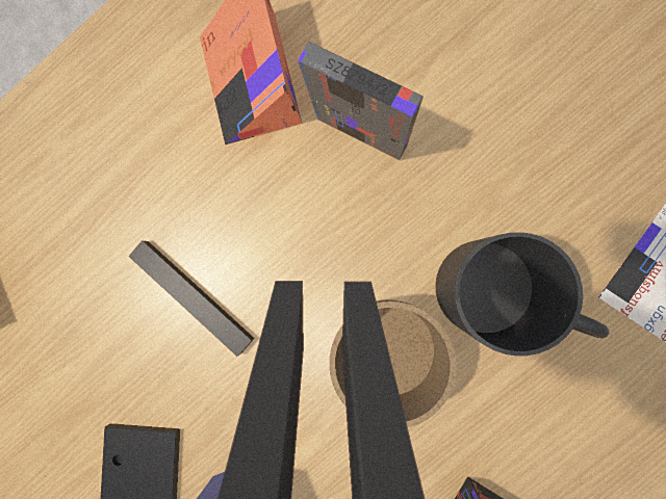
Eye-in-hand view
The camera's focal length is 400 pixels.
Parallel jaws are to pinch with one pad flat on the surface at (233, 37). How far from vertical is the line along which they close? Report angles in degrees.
43
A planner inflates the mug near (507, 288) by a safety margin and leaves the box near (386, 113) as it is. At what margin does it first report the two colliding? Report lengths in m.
0.09
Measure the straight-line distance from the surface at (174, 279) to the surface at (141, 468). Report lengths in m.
0.17
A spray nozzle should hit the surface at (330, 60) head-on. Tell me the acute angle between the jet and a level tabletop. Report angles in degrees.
90
